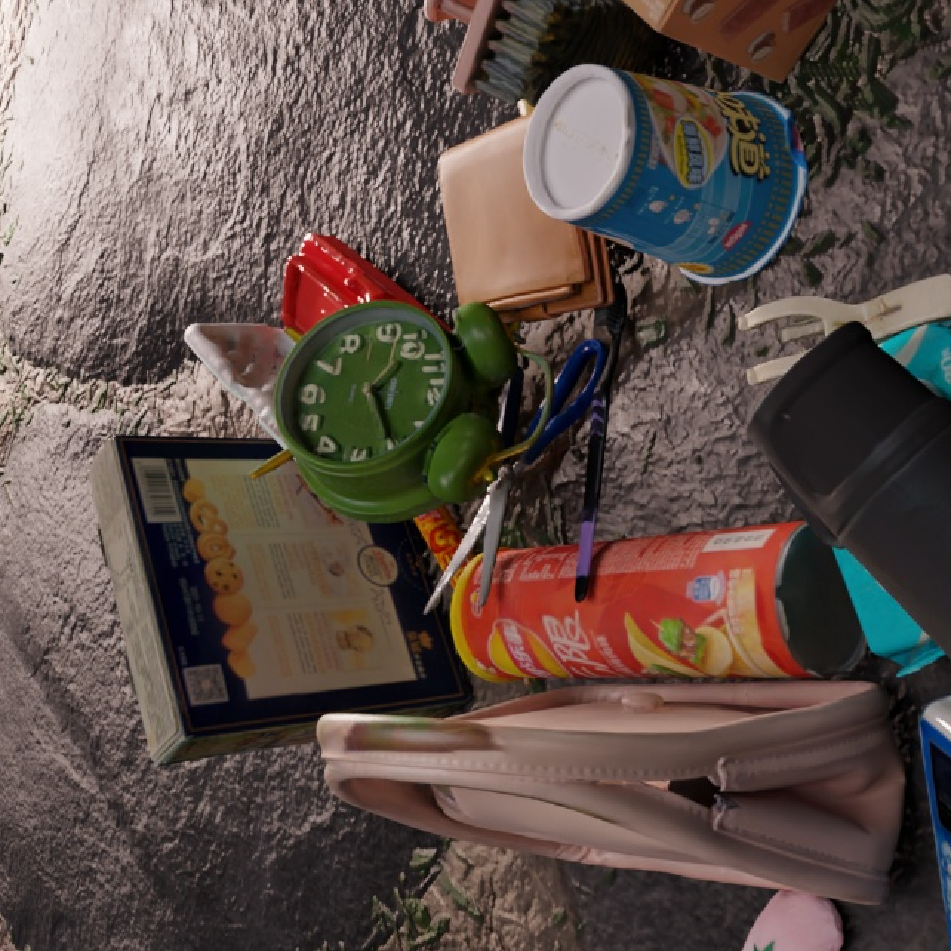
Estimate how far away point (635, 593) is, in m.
0.62
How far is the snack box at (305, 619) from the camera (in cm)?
77.6
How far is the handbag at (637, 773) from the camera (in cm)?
56.0
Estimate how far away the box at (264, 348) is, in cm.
83.1
